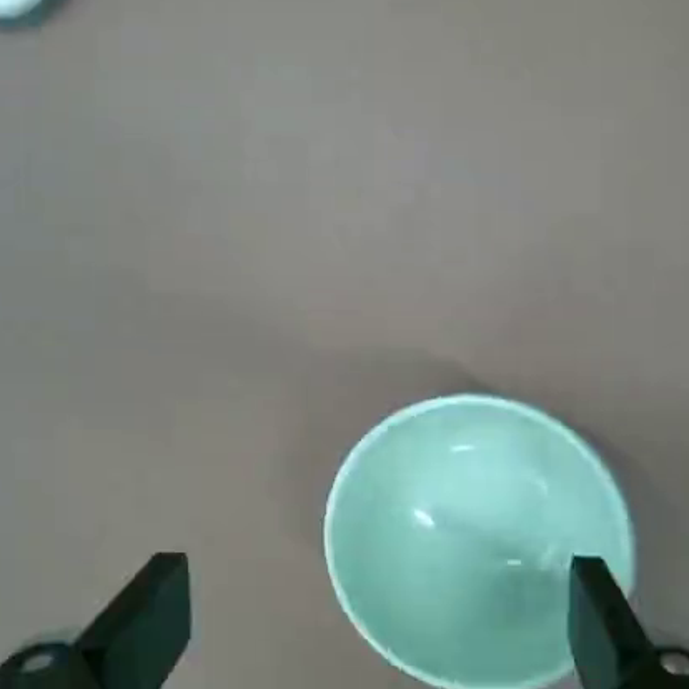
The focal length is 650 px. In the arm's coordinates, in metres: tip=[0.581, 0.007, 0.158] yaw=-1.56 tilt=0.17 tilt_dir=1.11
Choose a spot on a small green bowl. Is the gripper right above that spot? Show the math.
Small green bowl: at (465, 505)
Where the gripper would land: (453, 448)
Error right in the image: about 0.005 m
Error up in the image: about -0.028 m
Image right, in the arm's axes = (cos(yaw), sin(yaw)) = (cos(-1.56), sin(-1.56)) = (0.011, -1.000)
Image up, in the arm's axes = (-sin(yaw), cos(yaw)) = (1.000, 0.011)
Move = error right * image right + error up * image up = 0.005 * (0.011, -1.000) + (-0.028) * (1.000, 0.011) = (-0.028, -0.005) m
Goal = tip + move = (0.581, 0.007) + (-0.028, -0.005) = (0.553, 0.002) m
Distance to move = sqrt((-0.028)^2 + (-0.005)^2) = 0.028 m
Lined up (within 0.02 m)? 0.028 >= 0.02, so no
